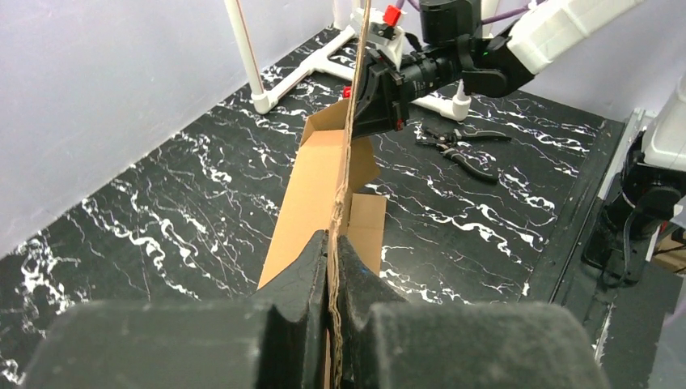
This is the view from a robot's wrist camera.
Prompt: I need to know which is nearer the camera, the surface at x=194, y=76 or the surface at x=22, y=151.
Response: surface at x=22, y=151

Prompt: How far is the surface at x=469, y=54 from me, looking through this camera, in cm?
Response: 42.8

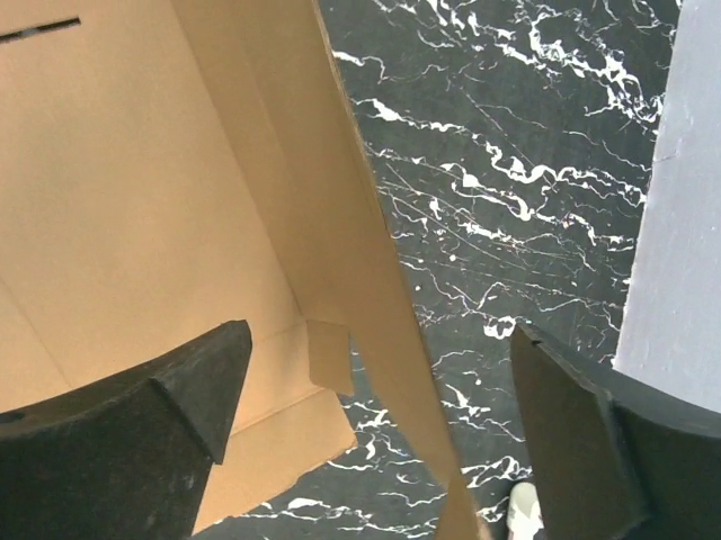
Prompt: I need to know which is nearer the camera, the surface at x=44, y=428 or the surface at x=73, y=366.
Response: surface at x=44, y=428

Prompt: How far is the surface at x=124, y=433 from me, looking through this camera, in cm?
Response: 8.5

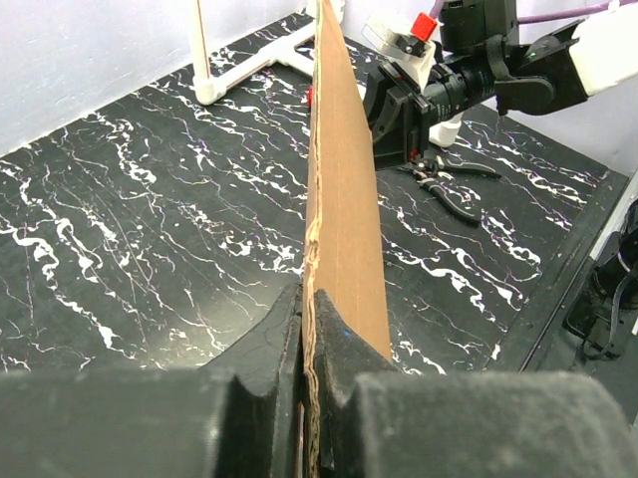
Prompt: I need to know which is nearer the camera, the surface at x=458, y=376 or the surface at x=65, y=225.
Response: surface at x=458, y=376

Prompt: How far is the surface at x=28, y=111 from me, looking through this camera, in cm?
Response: 63.1

